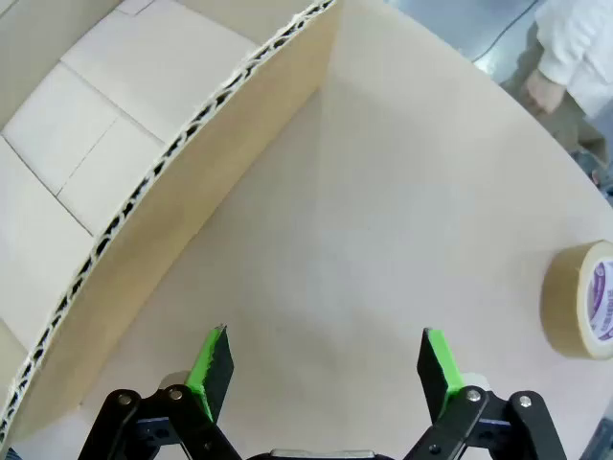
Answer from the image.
- What distance separates the spot at pixel column 465, row 53 from the camera, in centimetres? A rough figure will do. Don't use digits.
- one hundred forty-one centimetres
- Which is more close to camera, the spot at pixel column 122, row 328 or the spot at pixel column 33, row 99?
- the spot at pixel column 122, row 328
- Estimate the real-world distance between the spot at pixel column 33, row 99 and the spot at pixel column 453, row 325. I need it in centimetres. A rough figure will do. Don't use digits.
- forty-five centimetres
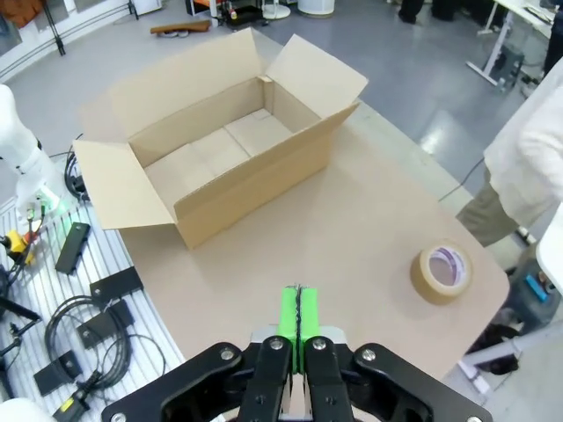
- What distance separates the spot at pixel column 231, row 224 from the camera, in centimetres? A rough figure will do. Don't use digits.
- sixty-two centimetres
- Which is more close to camera, the spot at pixel column 156, row 100 or the spot at pixel column 201, row 19?
- the spot at pixel column 156, row 100
- Estimate the real-world distance between the spot at pixel column 280, row 192 and the spot at pixel column 528, row 81. I need it in centimetres. A rough figure will do. Don't use digits.
- three hundred ninety-four centimetres
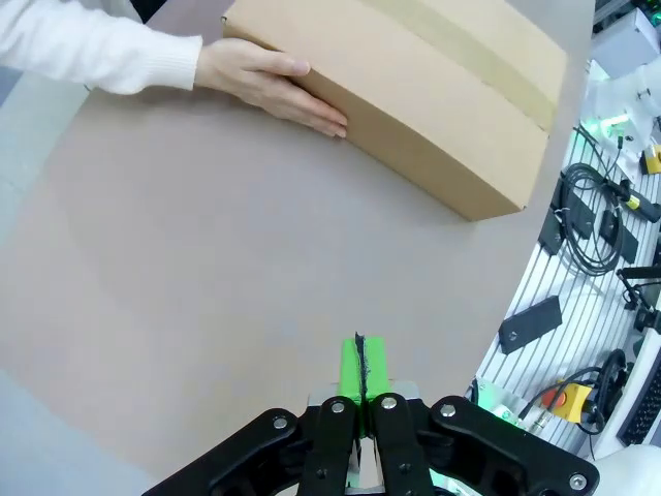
- What distance separates the spot at pixel column 505, row 23 from the camera, in centimetres? A rough figure will do. Don't use digits.
- thirty-five centimetres
- Which is more close to camera, the spot at pixel column 571, row 466 or the spot at pixel column 282, row 230?
- the spot at pixel column 571, row 466
- Estimate the real-world distance between the spot at pixel column 351, row 47 and the spot at pixel column 282, row 230. I need it in centimetres. A rough figure will do. Don't use digits.
- twenty centimetres
